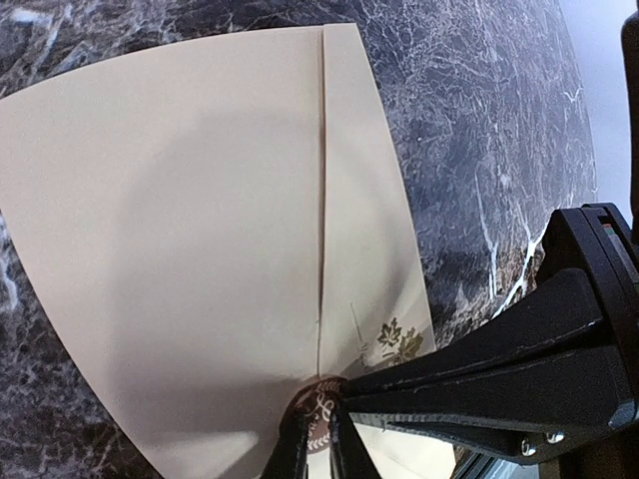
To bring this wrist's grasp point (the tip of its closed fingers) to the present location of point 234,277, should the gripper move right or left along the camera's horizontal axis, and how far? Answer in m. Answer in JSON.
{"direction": "left", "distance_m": 0.021}

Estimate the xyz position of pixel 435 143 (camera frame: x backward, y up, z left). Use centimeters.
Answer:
(-13.0, 4.0, -5.1)

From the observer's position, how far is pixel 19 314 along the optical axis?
5.3cm

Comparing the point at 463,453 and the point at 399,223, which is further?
the point at 463,453

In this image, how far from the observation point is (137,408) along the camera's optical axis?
0.223 ft

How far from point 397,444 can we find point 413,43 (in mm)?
168

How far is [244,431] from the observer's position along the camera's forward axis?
84 millimetres

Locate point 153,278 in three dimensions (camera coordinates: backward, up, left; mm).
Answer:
(-70, -8, 35)

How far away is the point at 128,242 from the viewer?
6.7cm

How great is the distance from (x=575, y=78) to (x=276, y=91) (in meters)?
0.515

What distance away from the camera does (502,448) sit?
8.8 cm

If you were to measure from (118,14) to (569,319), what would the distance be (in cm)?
13.4

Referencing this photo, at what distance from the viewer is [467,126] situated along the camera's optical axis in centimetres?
14.6

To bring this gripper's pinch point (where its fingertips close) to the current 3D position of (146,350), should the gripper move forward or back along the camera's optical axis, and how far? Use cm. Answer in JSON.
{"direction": "back", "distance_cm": 2.3}

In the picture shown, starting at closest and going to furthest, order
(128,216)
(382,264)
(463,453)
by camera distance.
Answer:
(128,216)
(382,264)
(463,453)

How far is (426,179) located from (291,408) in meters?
0.095

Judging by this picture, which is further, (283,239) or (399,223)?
(399,223)

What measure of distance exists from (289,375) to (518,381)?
0.202 ft

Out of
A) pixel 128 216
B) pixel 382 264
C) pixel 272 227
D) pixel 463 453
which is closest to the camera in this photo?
pixel 128 216

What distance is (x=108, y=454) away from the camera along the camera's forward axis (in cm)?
6.3

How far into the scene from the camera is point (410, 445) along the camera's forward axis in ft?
0.427

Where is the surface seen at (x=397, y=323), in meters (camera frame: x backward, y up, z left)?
(-0.118, -0.030, -0.031)

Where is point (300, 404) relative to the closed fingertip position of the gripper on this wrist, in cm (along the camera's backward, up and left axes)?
(-0.1, 0.6, 0.6)

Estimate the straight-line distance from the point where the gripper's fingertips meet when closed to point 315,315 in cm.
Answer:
3.3

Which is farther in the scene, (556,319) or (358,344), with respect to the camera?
(358,344)

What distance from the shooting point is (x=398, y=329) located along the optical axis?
0.118 metres

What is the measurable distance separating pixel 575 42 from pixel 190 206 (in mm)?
647
